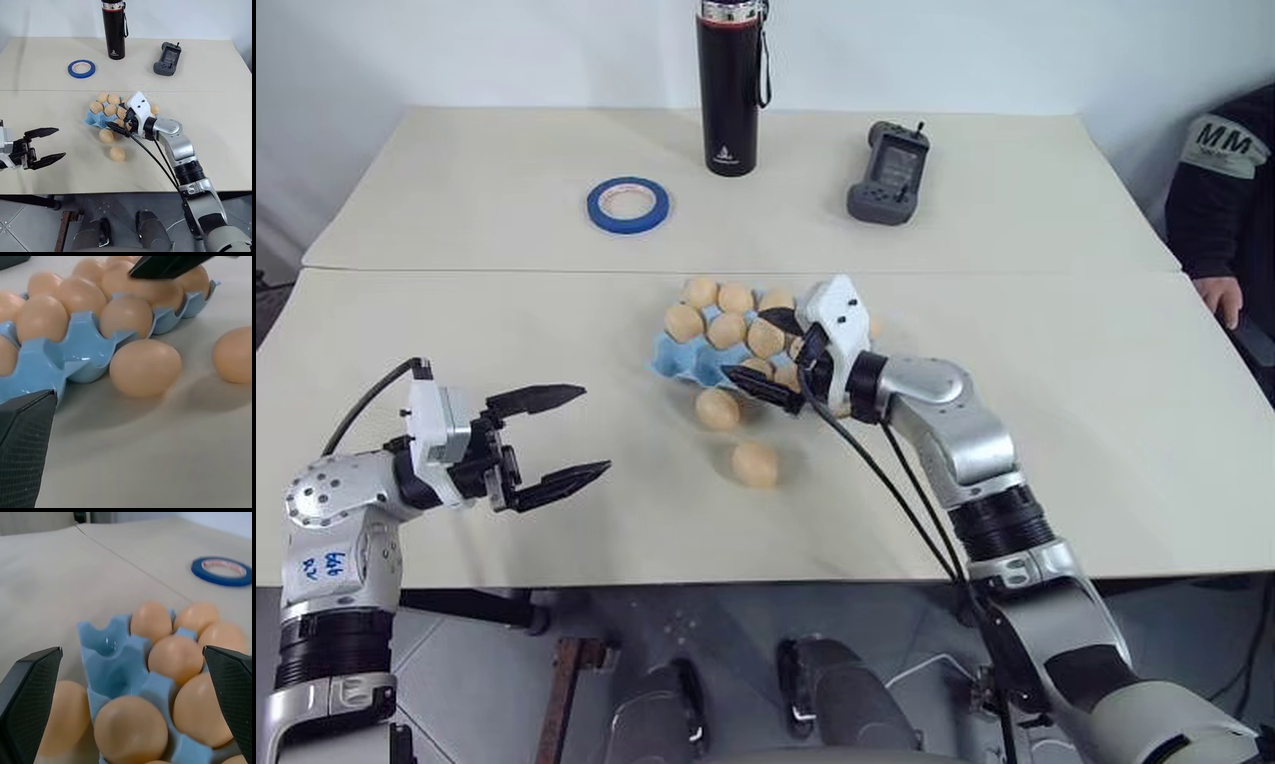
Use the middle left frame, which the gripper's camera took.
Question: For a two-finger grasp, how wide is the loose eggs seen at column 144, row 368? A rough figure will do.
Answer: 5 centimeters

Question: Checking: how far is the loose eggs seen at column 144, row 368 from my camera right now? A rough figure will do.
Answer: 21 centimeters

